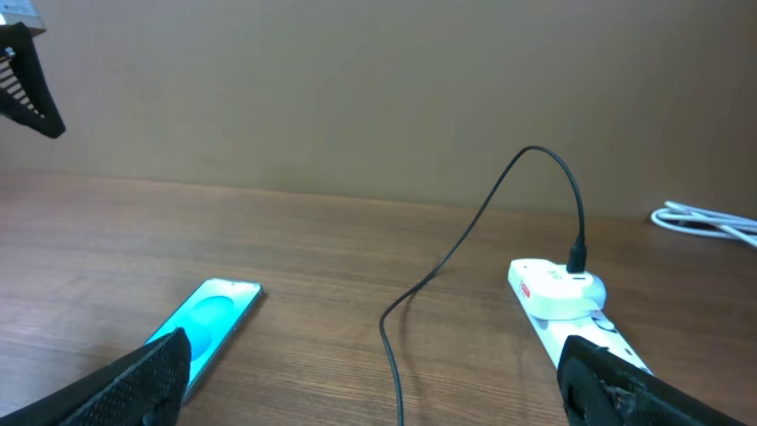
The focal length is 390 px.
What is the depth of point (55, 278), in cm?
43.0
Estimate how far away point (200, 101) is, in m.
0.638
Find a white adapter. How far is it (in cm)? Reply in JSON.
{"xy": [561, 296], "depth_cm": 33.3}
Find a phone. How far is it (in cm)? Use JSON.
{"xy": [211, 312], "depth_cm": 37.0}
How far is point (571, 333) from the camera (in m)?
0.330
